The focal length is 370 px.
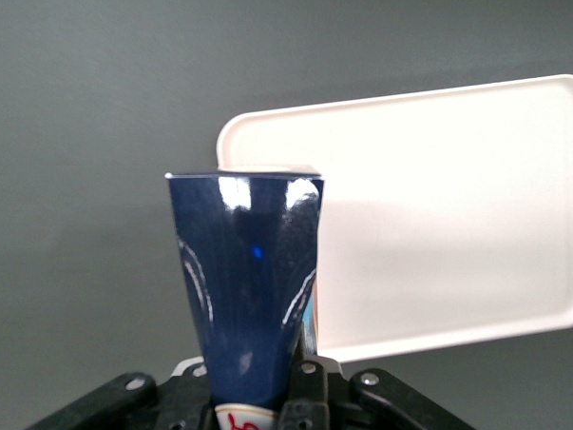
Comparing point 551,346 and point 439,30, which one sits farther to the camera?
point 551,346

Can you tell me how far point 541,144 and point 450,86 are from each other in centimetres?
11.3

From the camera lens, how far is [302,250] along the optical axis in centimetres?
10.0

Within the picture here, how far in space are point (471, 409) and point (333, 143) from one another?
1.111 feet

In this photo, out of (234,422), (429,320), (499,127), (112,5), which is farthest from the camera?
(429,320)

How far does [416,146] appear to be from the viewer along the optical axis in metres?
0.367

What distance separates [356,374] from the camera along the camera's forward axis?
0.112m

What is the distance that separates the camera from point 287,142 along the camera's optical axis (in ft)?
1.180

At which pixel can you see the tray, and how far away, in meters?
(454,222), 0.380 meters

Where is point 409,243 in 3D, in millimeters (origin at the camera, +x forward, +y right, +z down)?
(381, 127, 29)

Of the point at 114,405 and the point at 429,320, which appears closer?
the point at 114,405

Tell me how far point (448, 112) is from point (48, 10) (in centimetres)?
38.7

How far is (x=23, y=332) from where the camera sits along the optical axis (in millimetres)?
375

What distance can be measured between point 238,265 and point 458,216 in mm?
342

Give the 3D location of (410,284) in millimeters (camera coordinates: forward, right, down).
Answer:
(388, 131, 74)

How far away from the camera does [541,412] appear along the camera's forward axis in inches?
16.53

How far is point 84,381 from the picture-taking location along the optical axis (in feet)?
1.264

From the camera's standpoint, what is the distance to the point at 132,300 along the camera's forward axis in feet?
1.235
